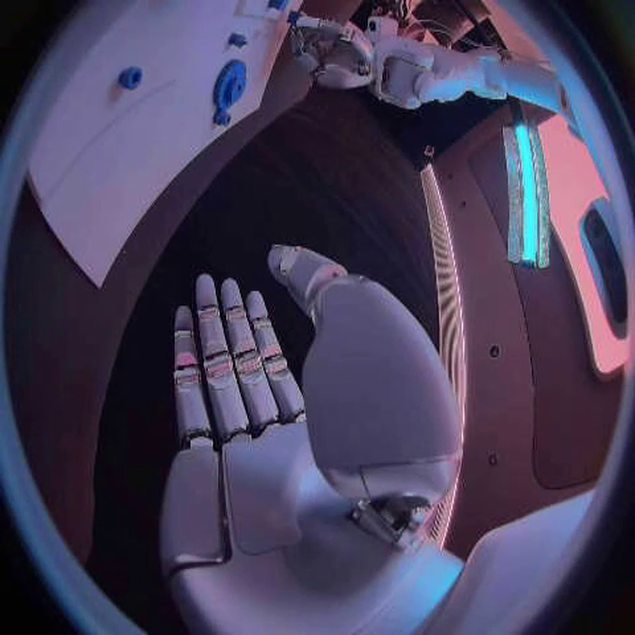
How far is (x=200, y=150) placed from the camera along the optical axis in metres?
0.19

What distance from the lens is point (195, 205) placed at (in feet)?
0.89

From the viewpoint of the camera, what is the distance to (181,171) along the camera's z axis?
177 mm

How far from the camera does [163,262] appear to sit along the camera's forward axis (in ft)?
0.74
